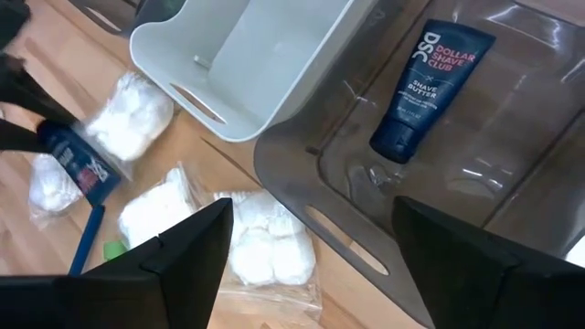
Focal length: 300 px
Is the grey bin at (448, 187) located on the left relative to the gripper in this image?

no

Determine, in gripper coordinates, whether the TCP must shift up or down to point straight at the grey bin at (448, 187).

In the gripper's frame, the vertical direction toward the grey bin at (448, 187) is down.

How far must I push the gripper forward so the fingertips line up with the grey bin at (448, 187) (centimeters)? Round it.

Ignoring sideways offset, the grey bin at (448, 187) is ahead of the fingertips along the tool axis by 9cm.

